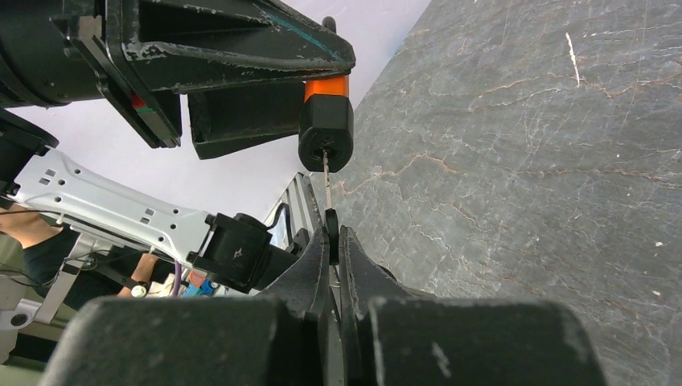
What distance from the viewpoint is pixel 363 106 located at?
0.62 meters

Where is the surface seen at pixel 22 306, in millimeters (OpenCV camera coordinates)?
(-624, 221, 678)

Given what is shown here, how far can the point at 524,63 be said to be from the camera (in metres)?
0.33

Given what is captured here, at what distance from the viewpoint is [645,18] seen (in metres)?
0.24

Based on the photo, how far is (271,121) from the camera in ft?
0.58

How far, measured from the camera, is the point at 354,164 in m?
0.53

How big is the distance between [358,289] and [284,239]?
0.54 m

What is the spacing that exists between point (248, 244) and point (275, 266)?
0.05 m

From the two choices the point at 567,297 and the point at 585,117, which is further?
the point at 585,117

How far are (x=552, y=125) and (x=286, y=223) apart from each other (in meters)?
0.47

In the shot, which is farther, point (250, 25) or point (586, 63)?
point (586, 63)

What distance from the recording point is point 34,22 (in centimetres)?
13.2

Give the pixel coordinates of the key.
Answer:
[326, 179]

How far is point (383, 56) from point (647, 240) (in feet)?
1.92

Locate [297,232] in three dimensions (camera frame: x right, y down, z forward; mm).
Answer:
(-67, 62, 562)

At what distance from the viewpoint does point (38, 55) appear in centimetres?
13.6

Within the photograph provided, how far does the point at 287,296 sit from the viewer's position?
77mm

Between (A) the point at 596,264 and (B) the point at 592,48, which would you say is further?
(B) the point at 592,48
